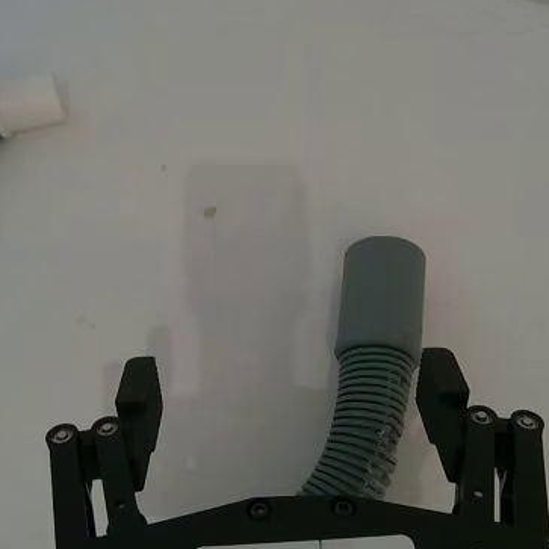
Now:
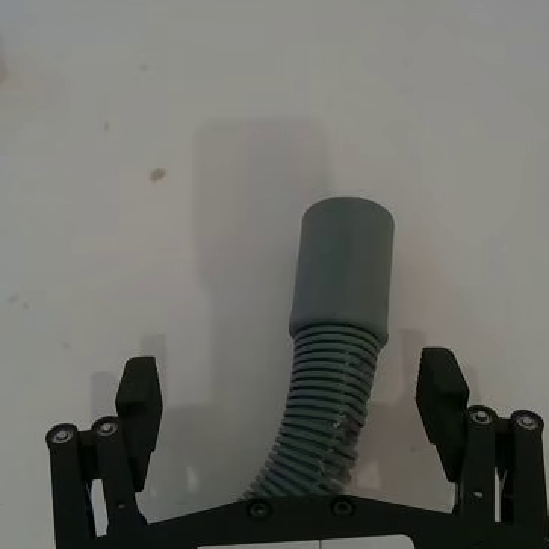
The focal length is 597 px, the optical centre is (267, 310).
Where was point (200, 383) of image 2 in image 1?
[248, 398]
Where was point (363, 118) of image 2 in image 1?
[392, 168]
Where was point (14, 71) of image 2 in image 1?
[80, 116]
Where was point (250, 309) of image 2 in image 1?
[293, 333]
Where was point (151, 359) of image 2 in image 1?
on the gripper
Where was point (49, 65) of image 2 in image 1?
[111, 112]
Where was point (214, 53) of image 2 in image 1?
[259, 107]
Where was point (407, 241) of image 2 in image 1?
[432, 277]
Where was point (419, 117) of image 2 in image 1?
[442, 169]
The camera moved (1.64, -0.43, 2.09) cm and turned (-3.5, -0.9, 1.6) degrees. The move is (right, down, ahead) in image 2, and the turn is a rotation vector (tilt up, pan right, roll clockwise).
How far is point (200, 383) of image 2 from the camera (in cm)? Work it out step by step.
In image 1: (248, 398)
Lens distortion: small
With the camera's turn undone = (248, 398) rotated by (3.5, 0.9, -1.6) degrees = (259, 361)
Disparity in x = 259 − 200 = 59 px
Pixels from centre = 259 − 267 = -8 px
Depth = (focal length × move right − pixels from centre × move ahead) / disparity = (597 × 1.64 − (-8) × 2.09) / 59 = (979.08 − (-16.72)) / 59 = 995.8 / 59 = 16.9 cm
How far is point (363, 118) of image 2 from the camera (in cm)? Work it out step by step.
In image 1: (392, 168)
Lens distortion: small
With the camera's turn undone = (392, 168) rotated by (3.5, 0.9, -1.6) degrees = (399, 125)
Disparity in x = 399 − 363 = 36 px
Pixels from centre = 399 − 267 = 132 px
Depth = (focal length × move right − pixels from centre × move ahead) / disparity = (597 × 1.64 − 132 × 2.09) / 36 = (979.08 − 275.88) / 36 = 703.2 / 36 = 19.5 cm
